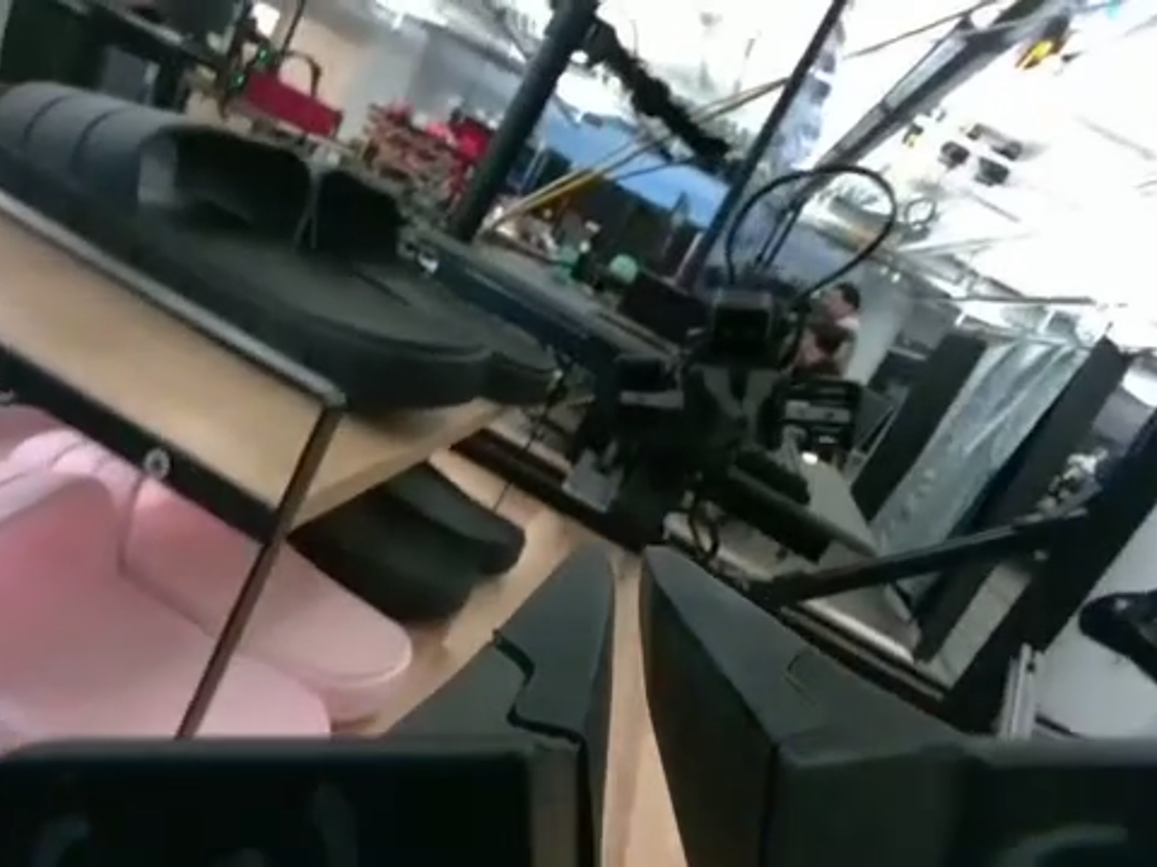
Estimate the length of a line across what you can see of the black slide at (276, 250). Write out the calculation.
Actual span ≈ 23.1 cm
Edge pixels: (13, 88), (482, 377)
Apparent span = √((482 − 13)² + (377 − 88)²) = 551 px
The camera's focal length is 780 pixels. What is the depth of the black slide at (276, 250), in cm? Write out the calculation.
Depth = focal length × actual span ÷ apparent span = 780 × 23.1 ÷ 551 = 32.7 cm
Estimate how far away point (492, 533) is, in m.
0.511
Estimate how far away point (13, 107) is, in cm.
31.5
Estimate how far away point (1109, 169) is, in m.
3.403
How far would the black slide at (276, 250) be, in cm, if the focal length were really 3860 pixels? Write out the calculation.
Depth = focal length × actual span ÷ apparent span = 3860 × 23.1 ÷ 551 = 161.8 cm
